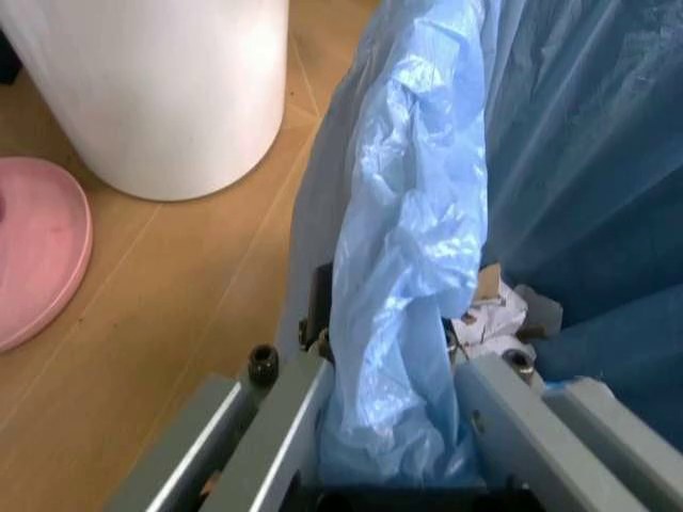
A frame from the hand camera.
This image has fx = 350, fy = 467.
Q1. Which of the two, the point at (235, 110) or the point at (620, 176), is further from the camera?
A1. point at (235, 110)

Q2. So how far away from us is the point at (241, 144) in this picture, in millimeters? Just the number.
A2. 506

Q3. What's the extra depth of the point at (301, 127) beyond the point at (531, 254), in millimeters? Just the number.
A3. 385

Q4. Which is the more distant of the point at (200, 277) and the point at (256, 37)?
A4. point at (200, 277)

